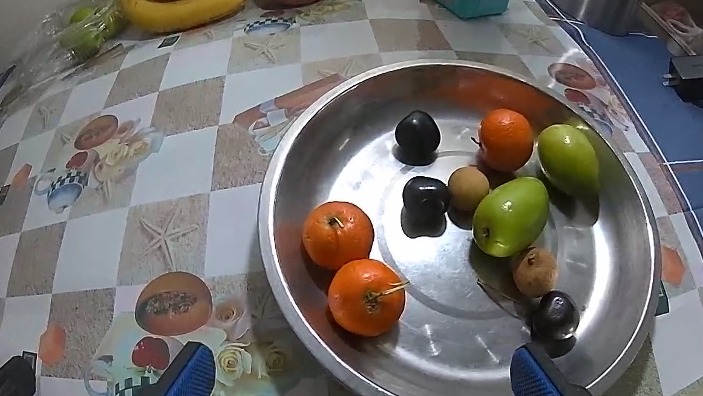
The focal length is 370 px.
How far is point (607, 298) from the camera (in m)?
0.184
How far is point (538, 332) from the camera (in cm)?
17.7
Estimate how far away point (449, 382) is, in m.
0.172
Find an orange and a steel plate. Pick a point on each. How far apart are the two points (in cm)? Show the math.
Orange: pixel (366, 294), depth: about 16.4 cm
Steel plate: pixel (440, 370), depth: about 17.8 cm
Difference across the image: about 5.7 cm
Depth difference = 17.8 - 16.4 = 1.4 cm
Straight-line distance = sqrt(difference across the image^2 + depth difference^2) = sqrt(5.7^2 + 1.4^2) = 5.9 cm
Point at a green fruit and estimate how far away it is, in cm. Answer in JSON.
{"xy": [511, 215], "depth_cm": 18.1}
